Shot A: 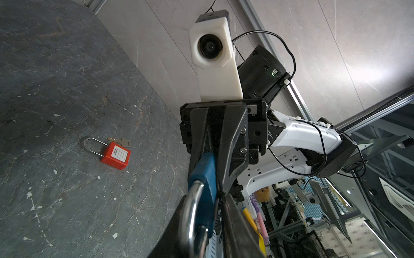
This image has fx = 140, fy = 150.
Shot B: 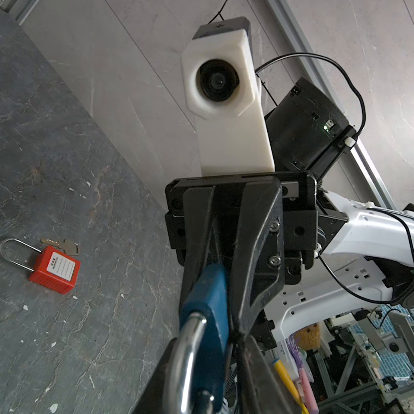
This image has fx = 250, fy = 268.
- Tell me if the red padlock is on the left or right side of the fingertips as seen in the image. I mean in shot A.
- Left.
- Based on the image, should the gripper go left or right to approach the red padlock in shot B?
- Left.
